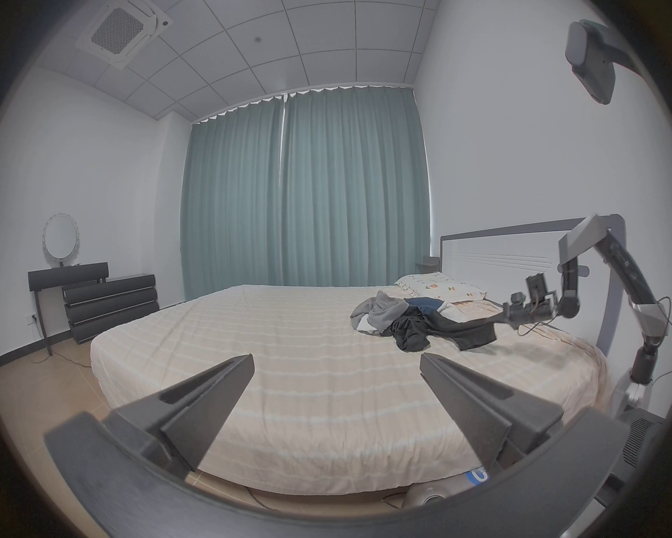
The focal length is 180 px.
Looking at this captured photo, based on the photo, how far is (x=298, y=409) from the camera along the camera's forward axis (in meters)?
0.325

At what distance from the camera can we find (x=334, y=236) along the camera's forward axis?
1.954 meters

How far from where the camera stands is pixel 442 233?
1.559 meters

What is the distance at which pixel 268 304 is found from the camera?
109.5 cm

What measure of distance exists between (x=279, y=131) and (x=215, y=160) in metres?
0.993

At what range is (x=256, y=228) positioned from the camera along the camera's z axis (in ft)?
6.662

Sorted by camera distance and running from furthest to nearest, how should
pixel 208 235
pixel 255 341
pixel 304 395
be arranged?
pixel 208 235 > pixel 255 341 > pixel 304 395

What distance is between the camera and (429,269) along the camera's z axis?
5.616ft

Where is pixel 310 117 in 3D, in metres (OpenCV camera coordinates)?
(-0.301, -1.863, 1.830)

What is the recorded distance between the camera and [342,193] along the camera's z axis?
6.223ft

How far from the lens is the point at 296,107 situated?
6.000 feet

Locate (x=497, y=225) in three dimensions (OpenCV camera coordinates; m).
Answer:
(0.947, -0.255, 0.826)

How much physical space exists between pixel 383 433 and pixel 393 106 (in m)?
2.803

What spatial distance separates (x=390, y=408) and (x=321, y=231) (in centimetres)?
180.8

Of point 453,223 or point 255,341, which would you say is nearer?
point 255,341

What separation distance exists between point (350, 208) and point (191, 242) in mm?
2208

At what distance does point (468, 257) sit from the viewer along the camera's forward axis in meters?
1.116

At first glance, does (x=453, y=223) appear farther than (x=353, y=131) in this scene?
No

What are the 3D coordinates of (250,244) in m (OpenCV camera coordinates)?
(-1.022, -0.290, 2.057)

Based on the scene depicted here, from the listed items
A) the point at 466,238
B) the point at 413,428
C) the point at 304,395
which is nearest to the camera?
the point at 413,428

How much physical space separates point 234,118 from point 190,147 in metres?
0.847

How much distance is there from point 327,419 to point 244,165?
8.447 feet

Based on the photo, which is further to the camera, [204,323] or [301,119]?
[301,119]
